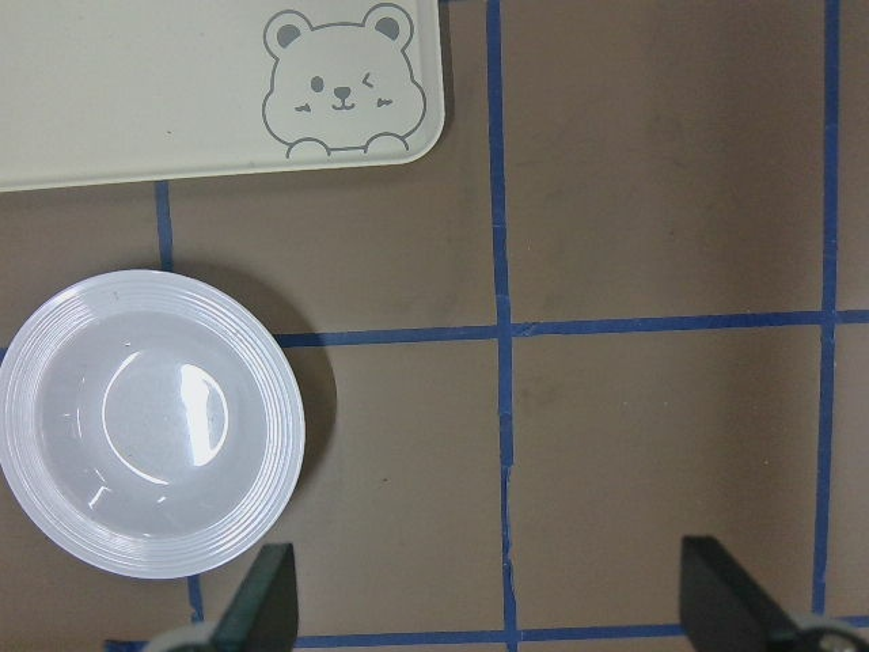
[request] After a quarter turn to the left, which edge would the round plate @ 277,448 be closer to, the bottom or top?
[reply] bottom
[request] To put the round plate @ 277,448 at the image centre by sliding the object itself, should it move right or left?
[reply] right
